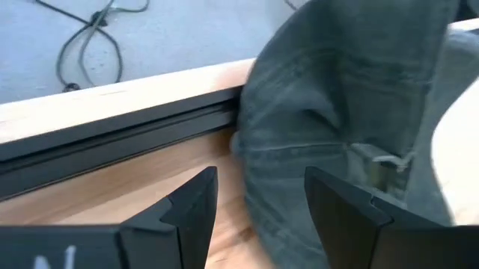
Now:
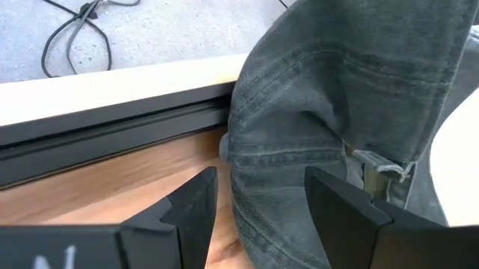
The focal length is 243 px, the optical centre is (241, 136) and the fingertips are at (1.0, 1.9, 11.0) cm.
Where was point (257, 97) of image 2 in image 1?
[262, 99]
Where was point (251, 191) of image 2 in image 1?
[261, 183]
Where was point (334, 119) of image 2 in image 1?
[335, 116]
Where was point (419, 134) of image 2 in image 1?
[411, 127]
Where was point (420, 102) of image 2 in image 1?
[410, 99]
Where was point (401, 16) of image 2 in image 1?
[388, 23]
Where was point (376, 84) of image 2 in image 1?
[370, 83]
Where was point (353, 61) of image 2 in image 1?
[349, 64]
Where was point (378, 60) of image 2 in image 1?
[371, 63]
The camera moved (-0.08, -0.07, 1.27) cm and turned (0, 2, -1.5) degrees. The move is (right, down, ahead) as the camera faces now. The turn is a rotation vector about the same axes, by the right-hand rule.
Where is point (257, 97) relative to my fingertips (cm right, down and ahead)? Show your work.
In image 1: (262, 99)
Lens distortion: small
With the camera's turn undone = (262, 99) rotated by (0, -2, 1.5) degrees = (254, 100)
Parallax in x = 254 - 257 = -3 px, too small to triangulate
Estimated depth ~ 11.2 cm
Right of the camera = (x - centre x) * depth / focal length = (257 - 241) * 11.2 / 243 = 0.7 cm
Down from the camera = (y - centre y) * depth / focal length = (97 - 136) * 11.2 / 243 = -1.8 cm
From the fingertips = (right, down, depth) - fingertips = (0.7, -1.8, 11.2) - (1.0, 1.9, 11.0) = (-0.3, -3.7, 0.2) cm
Would the fingertips close on that exact spot? no
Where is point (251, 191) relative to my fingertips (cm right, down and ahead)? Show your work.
In image 1: (261, 183)
Lens distortion: small
With the camera's turn undone = (261, 183) rotated by (0, -2, 1.5) degrees = (251, 183)
Parallax in y = 183 - 191 = -8 px, too small to triangulate
Estimated depth ~ 12.0 cm
Right of the camera = (x - centre x) * depth / focal length = (251 - 241) * 12.0 / 243 = 0.5 cm
Down from the camera = (y - centre y) * depth / focal length = (191 - 136) * 12.0 / 243 = 2.7 cm
From the fingertips = (right, down, depth) - fingertips = (0.5, 2.7, 12.0) - (1.0, 1.9, 11.0) = (-0.5, 0.8, 1.0) cm
Would the fingertips close on that exact spot? maybe
